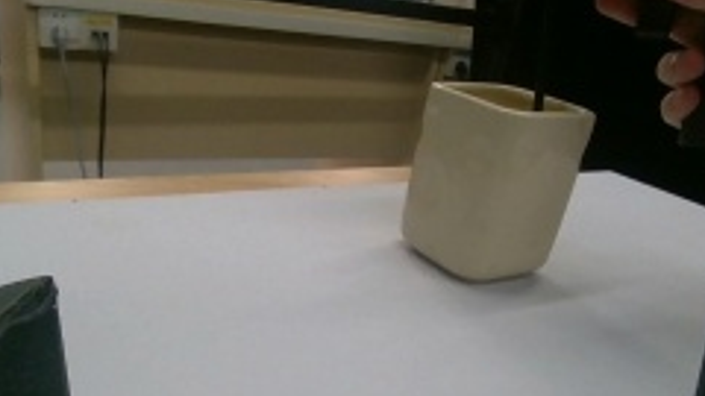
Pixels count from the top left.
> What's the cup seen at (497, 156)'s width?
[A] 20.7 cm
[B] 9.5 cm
[B]
